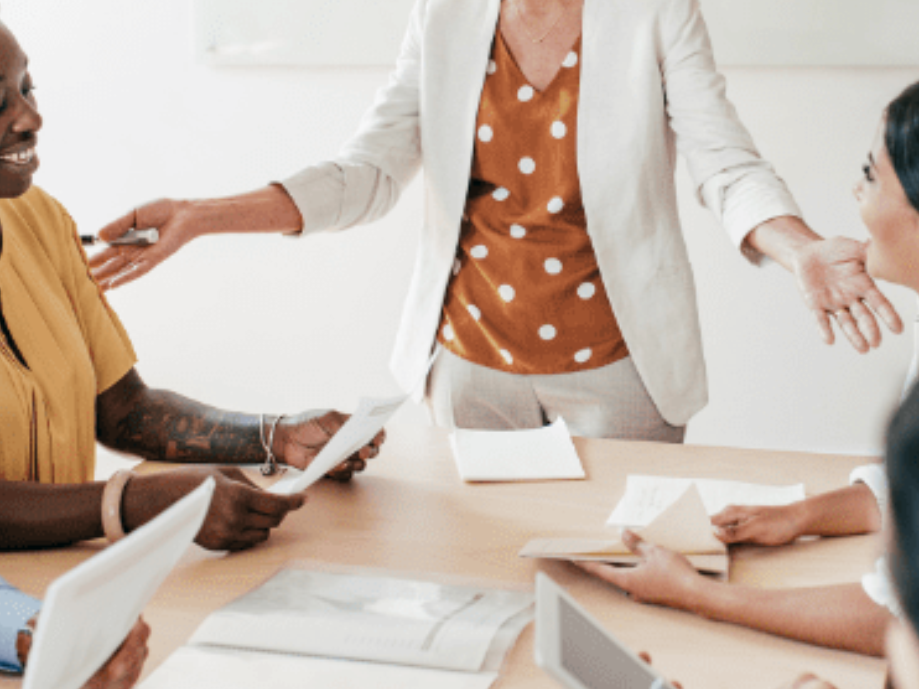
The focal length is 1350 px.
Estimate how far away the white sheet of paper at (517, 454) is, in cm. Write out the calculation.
Endpoints: (455, 460), (575, 448)
Physical size ≈ 16.4 cm
Size in the image = sqrt((575 - 455)^2 + (460 - 448)^2) = 121 px
Distance from the camera = focal length * physical size / size in the image = 1350 * 16.4 / 121 = 183.0 cm
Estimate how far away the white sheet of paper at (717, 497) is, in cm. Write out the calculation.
Endpoints: (620, 498), (803, 498)
Physical size ≈ 23.2 cm
Size in the image = 803 - 620 = 183 px
Distance from the camera = focal length * physical size / size in the image = 1350 * 23.2 / 183 = 171.1 cm
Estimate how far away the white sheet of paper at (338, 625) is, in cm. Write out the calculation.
Endpoints: (224, 606), (519, 634)
Physical size ≈ 30.0 cm
Size in the image = sqrt((519 - 224)^2 + (634 - 606)^2) = 296 px
Distance from the camera = focal length * physical size / size in the image = 1350 * 30.0 / 296 = 136.8 cm
